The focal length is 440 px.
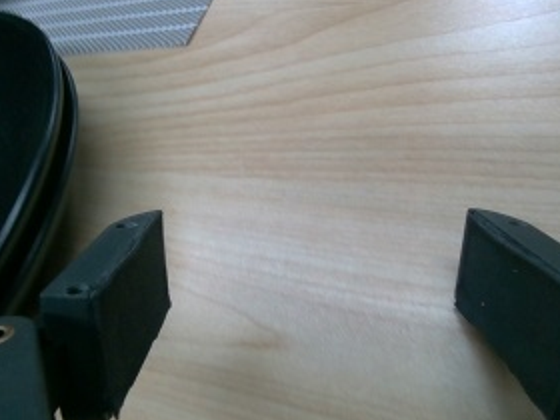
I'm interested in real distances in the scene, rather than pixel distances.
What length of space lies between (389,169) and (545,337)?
0.072 m

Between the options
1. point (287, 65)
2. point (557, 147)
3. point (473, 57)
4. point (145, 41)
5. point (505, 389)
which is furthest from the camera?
point (145, 41)

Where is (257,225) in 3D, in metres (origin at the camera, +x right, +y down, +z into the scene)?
(-0.007, 0.005, 0.136)

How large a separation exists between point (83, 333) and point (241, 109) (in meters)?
0.116

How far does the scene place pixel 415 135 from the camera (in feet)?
0.444

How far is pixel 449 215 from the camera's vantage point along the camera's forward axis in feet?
0.390

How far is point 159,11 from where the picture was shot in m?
0.220

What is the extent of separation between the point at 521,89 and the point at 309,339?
0.323 ft

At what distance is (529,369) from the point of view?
0.235 feet

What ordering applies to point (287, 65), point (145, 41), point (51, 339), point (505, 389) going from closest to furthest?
1. point (51, 339)
2. point (505, 389)
3. point (287, 65)
4. point (145, 41)

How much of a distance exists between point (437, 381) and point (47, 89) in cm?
14.4

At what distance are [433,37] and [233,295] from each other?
113 mm

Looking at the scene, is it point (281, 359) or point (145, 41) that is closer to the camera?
point (281, 359)

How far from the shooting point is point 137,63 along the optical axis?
0.202m

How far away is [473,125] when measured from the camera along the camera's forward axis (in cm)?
13.1

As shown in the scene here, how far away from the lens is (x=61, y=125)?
135 mm

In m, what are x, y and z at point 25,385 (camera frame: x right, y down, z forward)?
(-0.032, 0.022, 0.054)

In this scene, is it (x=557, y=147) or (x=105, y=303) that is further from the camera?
(x=557, y=147)

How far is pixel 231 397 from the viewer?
111 millimetres

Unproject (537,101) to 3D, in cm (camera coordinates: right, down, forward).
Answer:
(7.6, -3.2, 12.9)

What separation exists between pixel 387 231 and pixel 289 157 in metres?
0.043

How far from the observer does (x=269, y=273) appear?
0.413 ft

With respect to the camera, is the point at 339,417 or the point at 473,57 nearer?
the point at 339,417
